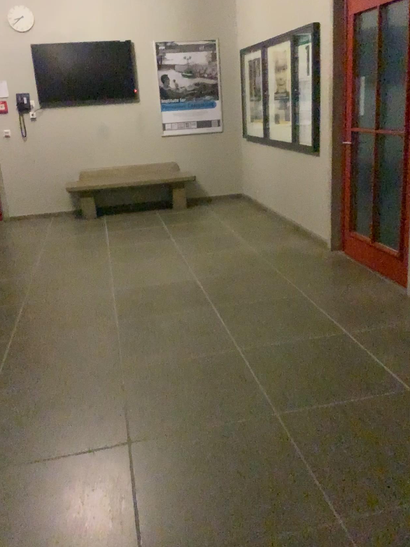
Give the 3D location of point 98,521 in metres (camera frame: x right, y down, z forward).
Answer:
(-0.39, 0.89, 1.94)

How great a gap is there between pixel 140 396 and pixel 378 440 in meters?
1.17

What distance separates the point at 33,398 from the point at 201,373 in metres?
0.88

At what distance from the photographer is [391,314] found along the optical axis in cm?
341

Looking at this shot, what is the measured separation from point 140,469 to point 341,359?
130cm

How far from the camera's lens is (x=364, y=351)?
298 cm

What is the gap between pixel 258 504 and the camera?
6.43 feet

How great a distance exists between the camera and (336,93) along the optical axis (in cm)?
441

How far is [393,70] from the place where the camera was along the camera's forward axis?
359cm

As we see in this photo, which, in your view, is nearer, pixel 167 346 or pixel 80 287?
pixel 167 346

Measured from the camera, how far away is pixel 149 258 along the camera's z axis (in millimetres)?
4948

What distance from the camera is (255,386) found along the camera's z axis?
2723 millimetres

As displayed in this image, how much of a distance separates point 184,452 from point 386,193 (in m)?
2.59

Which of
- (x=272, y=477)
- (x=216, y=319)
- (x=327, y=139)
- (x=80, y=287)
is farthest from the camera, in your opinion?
(x=327, y=139)

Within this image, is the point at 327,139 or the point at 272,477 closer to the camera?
the point at 272,477

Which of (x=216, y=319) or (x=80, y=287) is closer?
(x=216, y=319)

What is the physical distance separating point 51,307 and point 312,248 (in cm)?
240

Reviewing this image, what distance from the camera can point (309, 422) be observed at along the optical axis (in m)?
2.39

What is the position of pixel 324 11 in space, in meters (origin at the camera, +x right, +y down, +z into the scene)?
(1.06, -2.32, 4.55)

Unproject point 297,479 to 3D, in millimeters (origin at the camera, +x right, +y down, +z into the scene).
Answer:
(358, 794, 2058)

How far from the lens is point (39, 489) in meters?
2.13

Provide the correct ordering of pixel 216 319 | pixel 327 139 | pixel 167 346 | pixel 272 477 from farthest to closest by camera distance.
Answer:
pixel 327 139 → pixel 216 319 → pixel 167 346 → pixel 272 477

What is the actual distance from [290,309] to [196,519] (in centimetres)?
191
